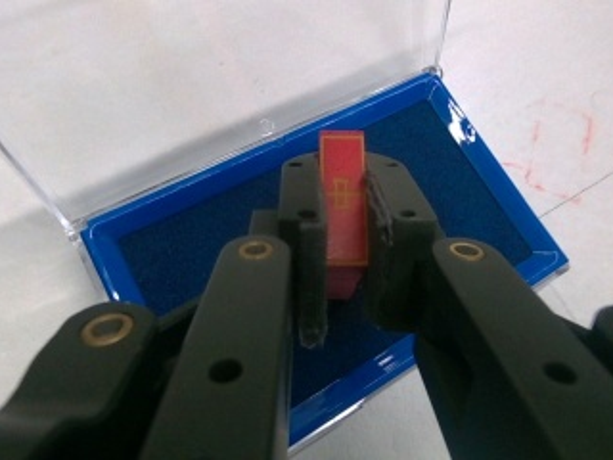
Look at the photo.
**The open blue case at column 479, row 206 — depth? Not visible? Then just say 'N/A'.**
The depth is 140 mm.

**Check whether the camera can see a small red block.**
Yes

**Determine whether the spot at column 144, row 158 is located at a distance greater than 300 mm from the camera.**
No

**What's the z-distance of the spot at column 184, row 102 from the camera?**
155 mm or so.

